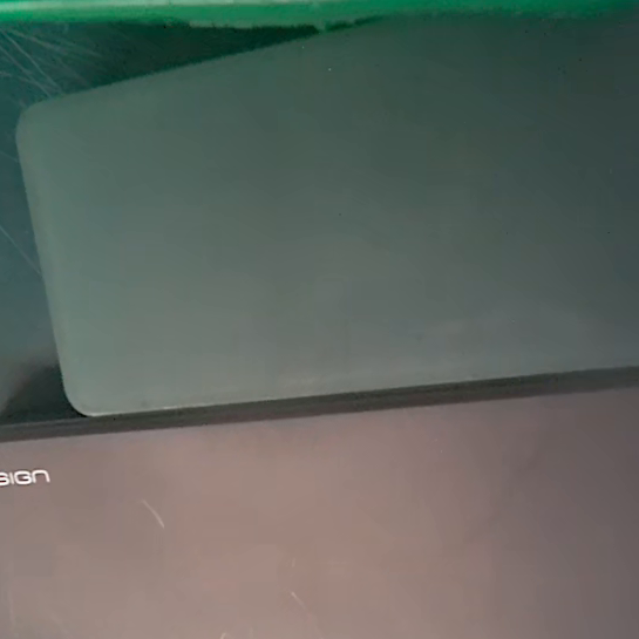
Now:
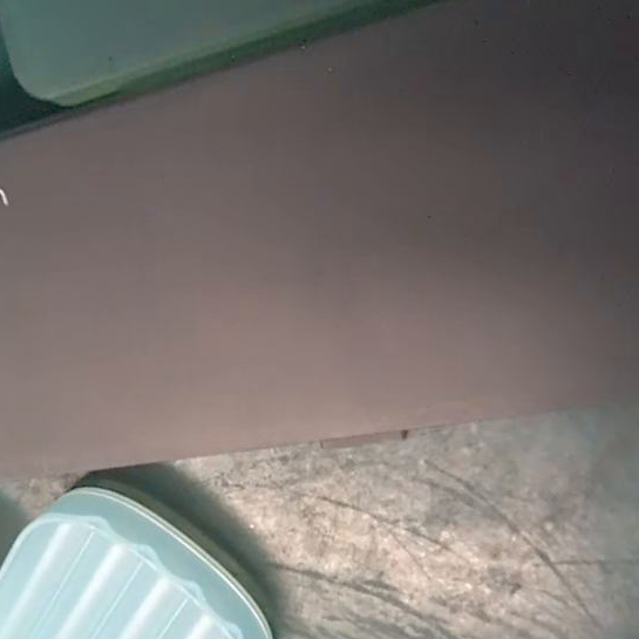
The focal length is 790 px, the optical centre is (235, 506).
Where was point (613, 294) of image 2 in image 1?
[514, 619]
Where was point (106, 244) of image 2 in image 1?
[127, 522]
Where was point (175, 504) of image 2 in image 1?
out of view
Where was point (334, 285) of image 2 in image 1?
[306, 580]
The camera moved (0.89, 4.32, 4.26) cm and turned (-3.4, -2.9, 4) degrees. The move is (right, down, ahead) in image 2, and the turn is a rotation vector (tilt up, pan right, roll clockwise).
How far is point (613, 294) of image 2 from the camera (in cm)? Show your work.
Same point in image 1: (514, 619)
Lens distortion: small, but non-square pixels can throw off triangulation
Estimated depth ~ 13.8 cm
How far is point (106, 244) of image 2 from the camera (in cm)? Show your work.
Same point in image 1: (127, 522)
Lens distortion: small, but non-square pixels can throw off triangulation
Estimated depth ~ 16.1 cm
